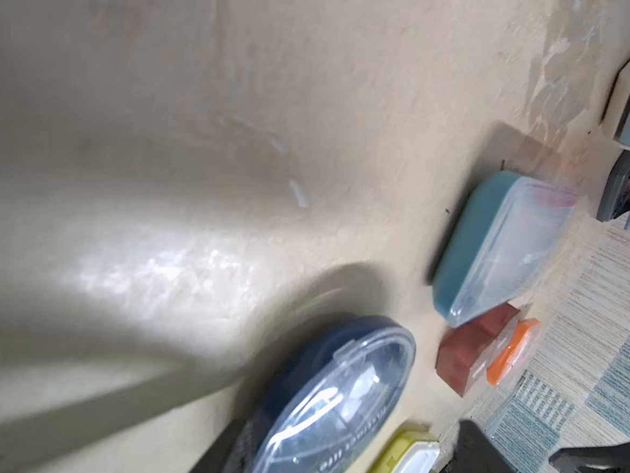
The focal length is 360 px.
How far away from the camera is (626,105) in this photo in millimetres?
197

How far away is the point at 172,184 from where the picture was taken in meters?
0.065

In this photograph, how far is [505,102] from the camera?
0.129 m

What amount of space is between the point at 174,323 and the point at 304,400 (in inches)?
1.69

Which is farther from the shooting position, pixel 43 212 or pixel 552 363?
pixel 552 363

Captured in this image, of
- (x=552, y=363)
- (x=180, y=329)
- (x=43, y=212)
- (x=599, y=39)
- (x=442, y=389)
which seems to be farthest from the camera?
(x=552, y=363)

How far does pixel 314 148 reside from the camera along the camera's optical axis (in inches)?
3.21

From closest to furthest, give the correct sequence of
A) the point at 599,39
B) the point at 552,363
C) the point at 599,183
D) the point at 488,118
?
the point at 488,118 < the point at 599,39 < the point at 599,183 < the point at 552,363

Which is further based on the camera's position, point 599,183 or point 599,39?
point 599,183

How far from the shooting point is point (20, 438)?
6.9 centimetres

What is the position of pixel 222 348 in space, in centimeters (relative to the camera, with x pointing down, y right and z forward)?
(2.6, -2.2, 9.1)

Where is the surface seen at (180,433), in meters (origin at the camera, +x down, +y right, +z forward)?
(0.046, -0.033, 0.095)

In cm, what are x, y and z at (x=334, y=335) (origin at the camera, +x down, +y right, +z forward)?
(2.9, 0.6, 11.2)

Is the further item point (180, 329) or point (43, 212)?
point (180, 329)

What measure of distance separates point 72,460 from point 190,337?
30mm

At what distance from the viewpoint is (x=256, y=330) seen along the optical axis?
0.316 feet

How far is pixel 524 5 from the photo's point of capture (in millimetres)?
108

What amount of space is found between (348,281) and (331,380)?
0.092 ft

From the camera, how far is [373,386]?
0.127 m

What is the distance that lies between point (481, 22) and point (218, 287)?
9.9 centimetres

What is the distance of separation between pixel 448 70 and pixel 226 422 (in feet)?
0.372

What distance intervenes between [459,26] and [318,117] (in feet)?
0.167

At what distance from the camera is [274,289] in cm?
9.4
